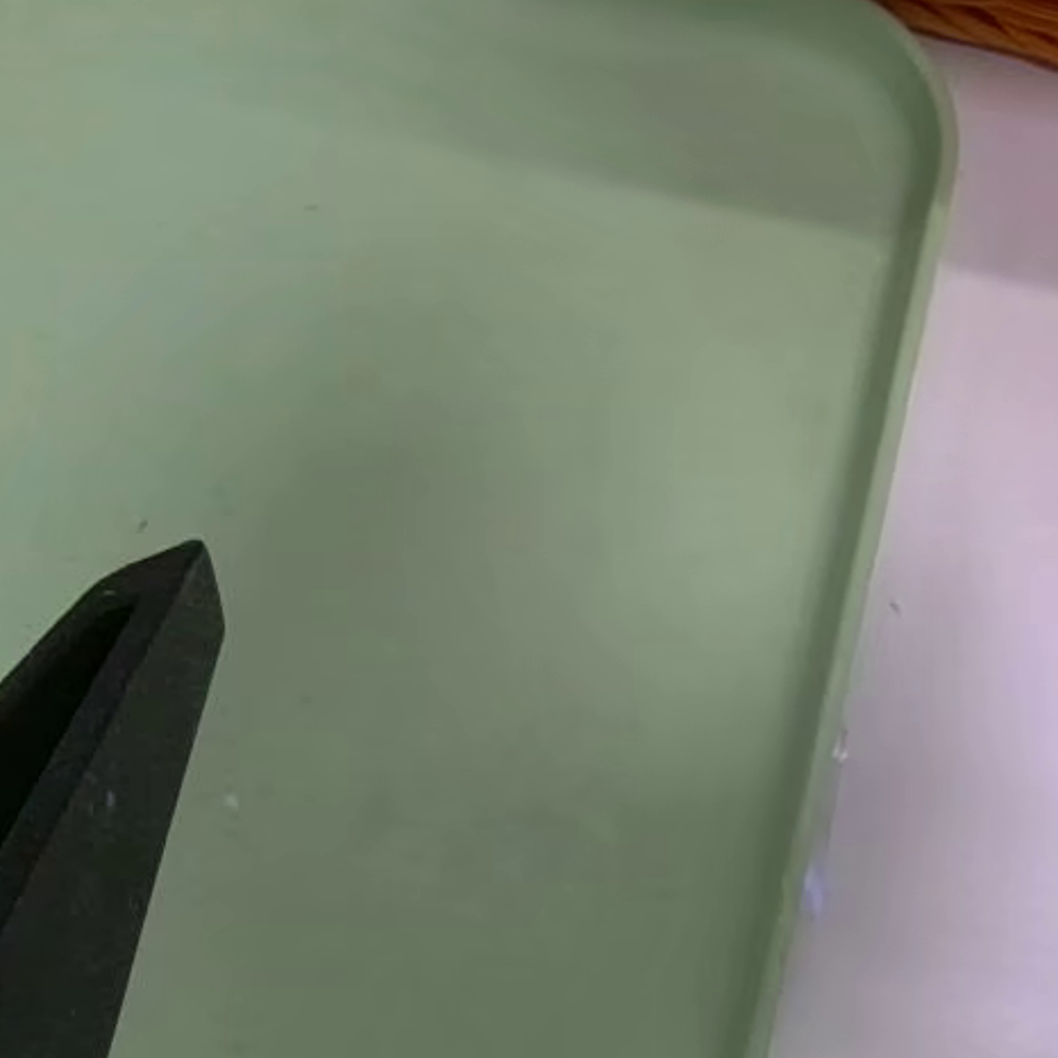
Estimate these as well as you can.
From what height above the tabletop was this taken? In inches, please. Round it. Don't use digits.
nine inches
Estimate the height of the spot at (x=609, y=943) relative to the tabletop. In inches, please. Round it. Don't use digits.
zero inches
